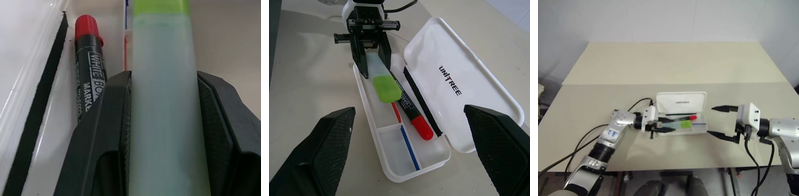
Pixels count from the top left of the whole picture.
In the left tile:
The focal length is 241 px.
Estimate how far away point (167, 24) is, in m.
0.10
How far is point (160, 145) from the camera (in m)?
0.08
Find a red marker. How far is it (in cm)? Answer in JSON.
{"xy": [90, 70], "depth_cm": 14.0}
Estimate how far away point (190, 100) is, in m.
0.08
